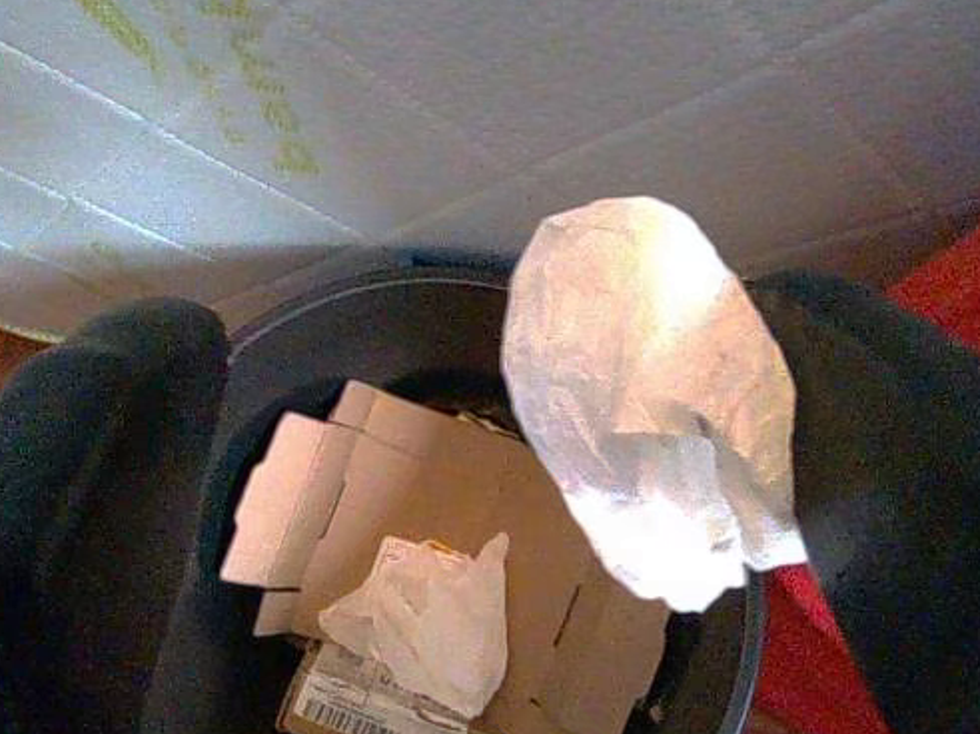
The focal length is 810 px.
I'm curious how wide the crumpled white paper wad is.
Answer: Approximately 3.2 cm.
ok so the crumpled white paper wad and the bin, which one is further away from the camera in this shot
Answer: The bin.
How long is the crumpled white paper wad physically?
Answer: Around 5.0 cm long.
